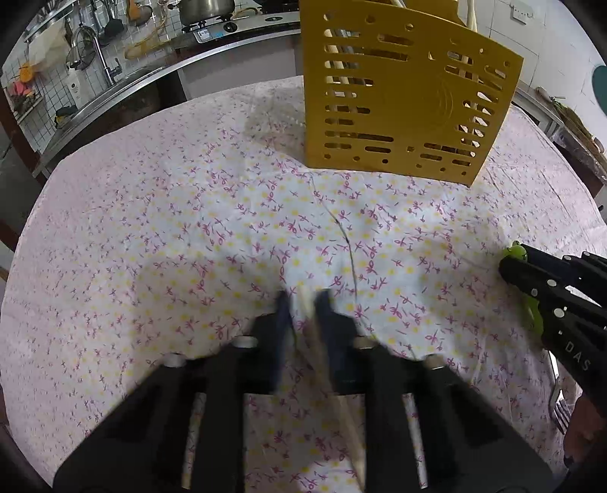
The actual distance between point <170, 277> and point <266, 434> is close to 4.3 in.
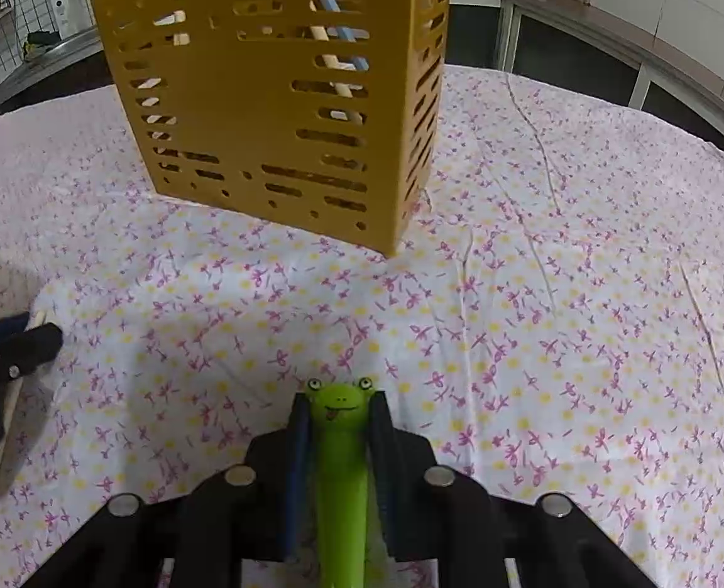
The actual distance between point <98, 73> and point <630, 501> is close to 43.8 in.
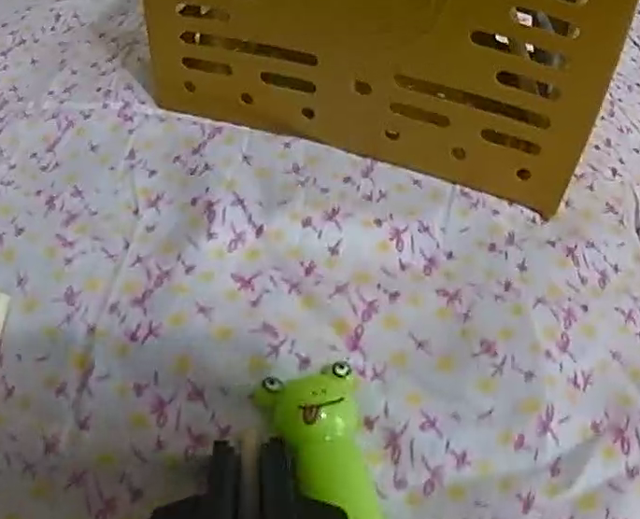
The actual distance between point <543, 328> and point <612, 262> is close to 1.7 in.
